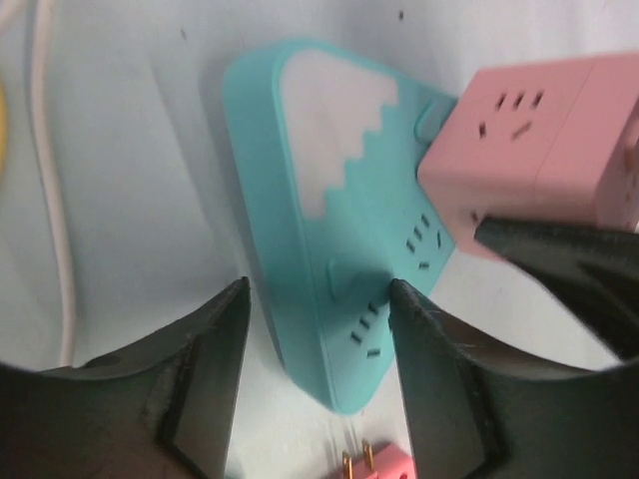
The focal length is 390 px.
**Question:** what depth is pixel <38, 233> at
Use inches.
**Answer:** 4.7

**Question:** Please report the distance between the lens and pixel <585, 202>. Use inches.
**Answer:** 4.3

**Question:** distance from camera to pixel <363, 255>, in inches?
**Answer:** 5.3

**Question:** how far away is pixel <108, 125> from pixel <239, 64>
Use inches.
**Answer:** 1.9

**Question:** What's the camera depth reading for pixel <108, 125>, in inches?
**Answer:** 5.0

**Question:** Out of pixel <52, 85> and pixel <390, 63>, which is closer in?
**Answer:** pixel <52, 85>

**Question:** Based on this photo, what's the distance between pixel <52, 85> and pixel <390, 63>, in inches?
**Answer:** 5.4

